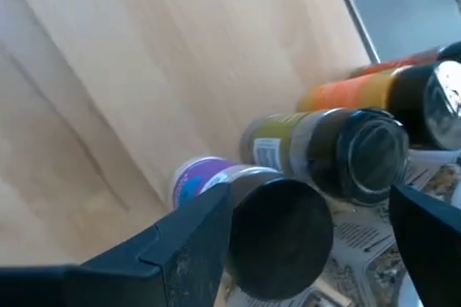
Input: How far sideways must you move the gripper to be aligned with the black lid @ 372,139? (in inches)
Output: Roughly 1.2 in right for the black lid @ 372,139.
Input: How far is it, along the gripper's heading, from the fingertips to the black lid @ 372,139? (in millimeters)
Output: Roughly 41 mm.
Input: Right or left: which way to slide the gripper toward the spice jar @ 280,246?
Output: Left, no doubt.
